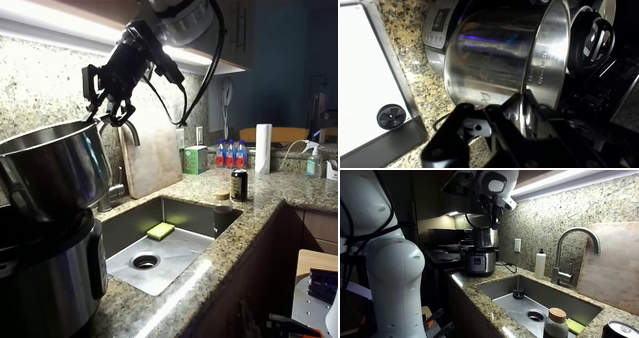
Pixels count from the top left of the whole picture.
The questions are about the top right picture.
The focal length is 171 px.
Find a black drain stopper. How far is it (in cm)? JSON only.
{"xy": [391, 116], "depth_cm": 55.6}
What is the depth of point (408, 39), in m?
0.40
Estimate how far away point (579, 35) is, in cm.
54.0
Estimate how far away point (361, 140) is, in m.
0.53
